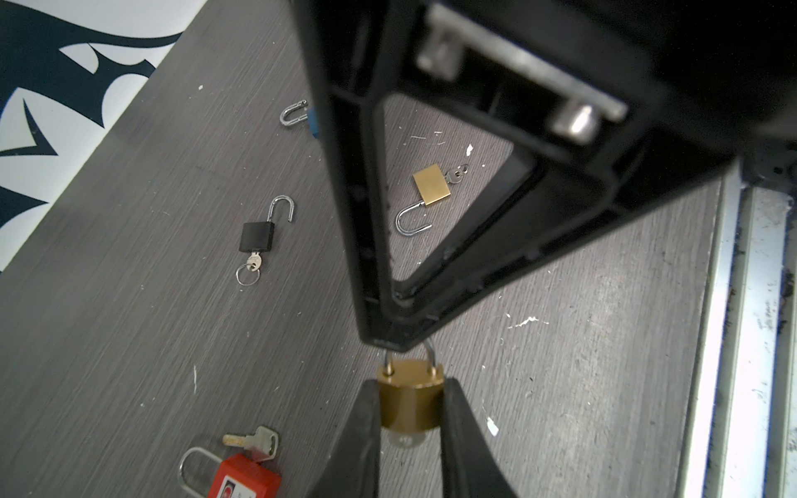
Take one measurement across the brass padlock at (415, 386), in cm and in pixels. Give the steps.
Physical span ≈ 2.0 cm
Opposite edges: (379, 390), (443, 384)
Span in the image = √((443 − 379)² + (390 − 384)²) = 64 px
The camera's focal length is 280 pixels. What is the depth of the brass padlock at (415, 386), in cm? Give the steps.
Distance = focal length × physical span ÷ span in the image = 280 × 2.0 ÷ 64 = 8.8 cm
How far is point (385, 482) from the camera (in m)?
0.213
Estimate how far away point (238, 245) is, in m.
0.302
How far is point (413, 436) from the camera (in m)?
0.090
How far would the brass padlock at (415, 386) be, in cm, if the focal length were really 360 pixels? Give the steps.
Distance = focal length × physical span ÷ span in the image = 360 × 2.0 ÷ 64 = 11.2 cm
